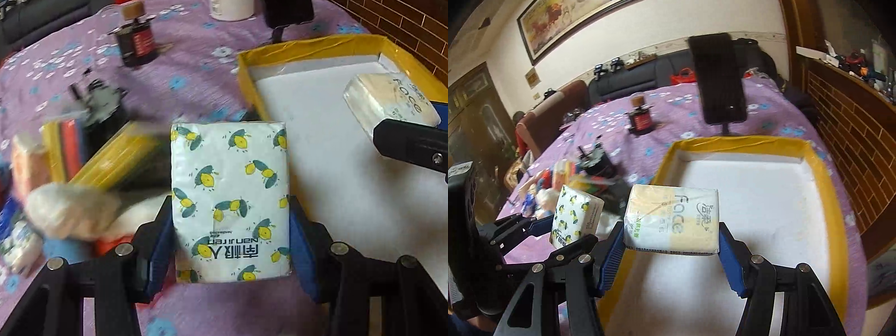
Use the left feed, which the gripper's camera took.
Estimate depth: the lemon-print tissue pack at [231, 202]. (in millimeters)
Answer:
It's 99mm away.
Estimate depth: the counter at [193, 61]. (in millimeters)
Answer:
It's 332mm away.
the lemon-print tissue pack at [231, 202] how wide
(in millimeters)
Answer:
50mm or so.
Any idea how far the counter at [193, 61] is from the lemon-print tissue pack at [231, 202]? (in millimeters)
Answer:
Around 274mm.
